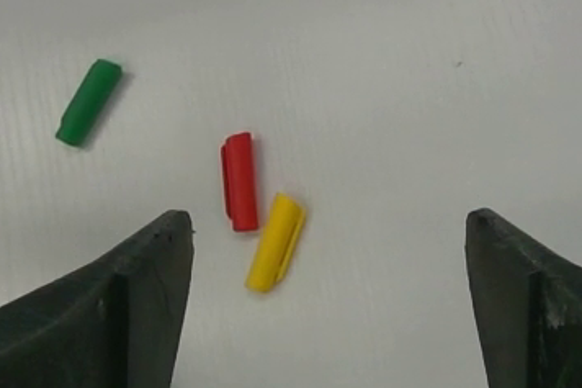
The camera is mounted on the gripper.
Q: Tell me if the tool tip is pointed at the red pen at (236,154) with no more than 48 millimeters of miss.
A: no
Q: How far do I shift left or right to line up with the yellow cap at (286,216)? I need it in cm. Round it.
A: 2 to the left
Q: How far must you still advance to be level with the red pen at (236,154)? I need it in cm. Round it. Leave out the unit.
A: 9
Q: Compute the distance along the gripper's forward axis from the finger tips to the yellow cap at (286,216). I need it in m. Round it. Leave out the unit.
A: 0.07
